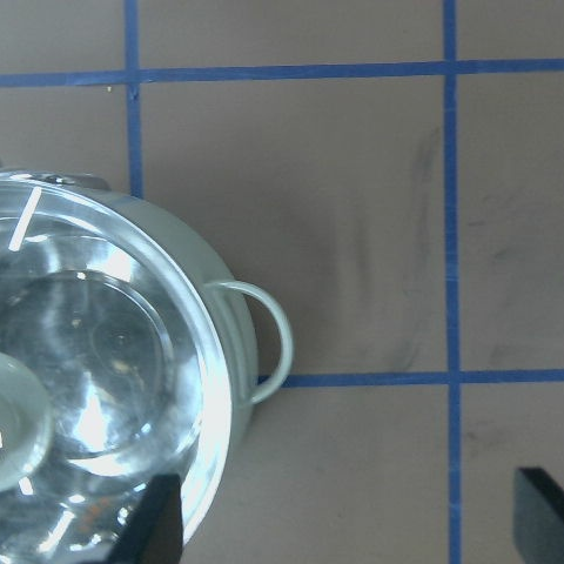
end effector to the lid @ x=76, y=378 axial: 8.8 inches
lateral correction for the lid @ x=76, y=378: Left
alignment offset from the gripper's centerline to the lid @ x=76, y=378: Left by 6.8 inches / down by 1.2 inches
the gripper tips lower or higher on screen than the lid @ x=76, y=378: Lower
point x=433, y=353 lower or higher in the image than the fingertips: Higher
